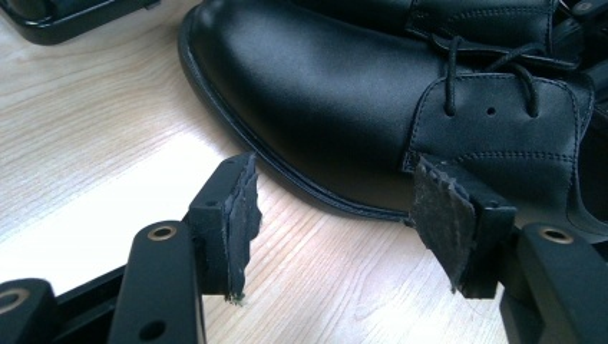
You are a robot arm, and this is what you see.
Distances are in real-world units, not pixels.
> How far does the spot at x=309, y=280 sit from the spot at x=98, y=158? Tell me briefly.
approx 12.9 cm
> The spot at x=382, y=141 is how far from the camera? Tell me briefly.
I'd say 14.7 cm.
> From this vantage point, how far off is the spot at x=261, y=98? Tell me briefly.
About 15.8 cm from the camera.
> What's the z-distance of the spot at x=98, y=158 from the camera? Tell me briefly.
15.8 cm, roughly.
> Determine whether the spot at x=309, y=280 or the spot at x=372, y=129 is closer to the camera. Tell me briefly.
The closer one is the spot at x=372, y=129.
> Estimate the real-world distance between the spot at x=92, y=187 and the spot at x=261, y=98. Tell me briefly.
Around 9.5 cm, point to point.
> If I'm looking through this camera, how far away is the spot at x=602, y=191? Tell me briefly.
I'd estimate 15.2 cm.
